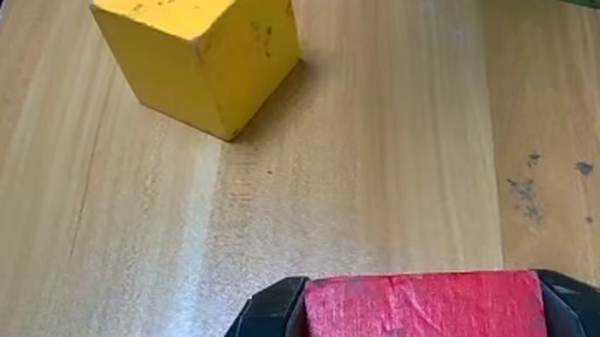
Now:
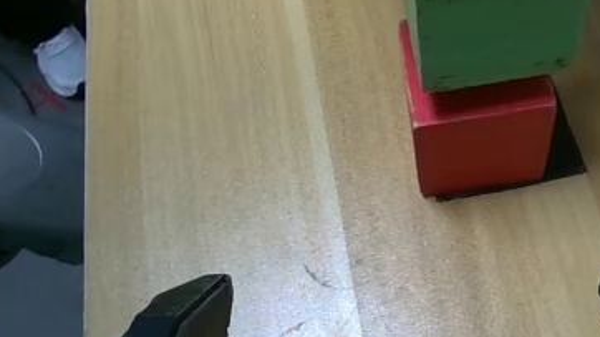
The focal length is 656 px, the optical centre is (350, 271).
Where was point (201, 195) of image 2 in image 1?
out of view
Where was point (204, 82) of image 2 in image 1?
[52, 261]
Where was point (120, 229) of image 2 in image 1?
out of view
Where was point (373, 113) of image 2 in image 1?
out of view
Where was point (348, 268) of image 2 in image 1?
out of view
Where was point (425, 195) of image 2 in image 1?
out of view
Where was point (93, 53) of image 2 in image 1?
out of view
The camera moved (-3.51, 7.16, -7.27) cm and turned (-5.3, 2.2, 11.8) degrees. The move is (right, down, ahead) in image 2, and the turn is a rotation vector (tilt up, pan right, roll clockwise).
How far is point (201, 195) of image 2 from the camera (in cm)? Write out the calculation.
In image 1: out of view, so can't triangulate
Estimated depth ≈ 23.2 cm
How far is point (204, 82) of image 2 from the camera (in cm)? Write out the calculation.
In image 1: (52, 261)
Lens distortion: small
Without the rotation = (52, 261) rotated by (5.3, -2.2, -11.8) degrees = (19, 265)
Shift in x = 19 - 204 = -185 px
Pixels from centre = 19 - 350 = -331 px
Depth = (focal length · move right - pixels from centre · move ahead) / shift = (656 · (-3.51) - (-331) · (-7.27)) / (-185) = (-2302.56 - 2406.37) / (-185) = -4708.93 / (-185) = 25.5 cm
